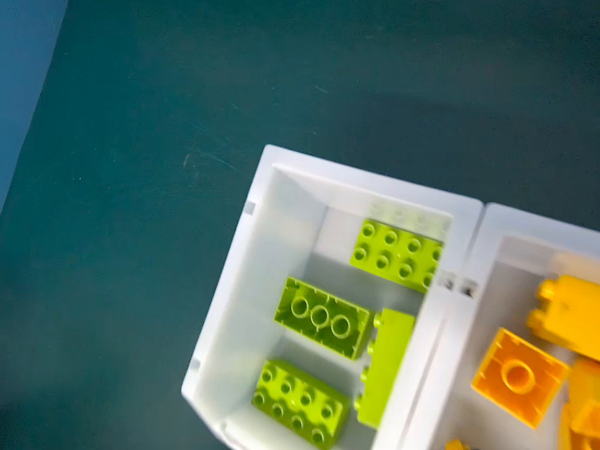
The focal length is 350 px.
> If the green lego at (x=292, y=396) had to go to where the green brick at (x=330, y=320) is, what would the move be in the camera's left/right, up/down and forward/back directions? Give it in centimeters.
2.5 cm to the right, 4.8 cm up, 0.9 cm back.
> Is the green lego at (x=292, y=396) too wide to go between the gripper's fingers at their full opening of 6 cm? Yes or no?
No.
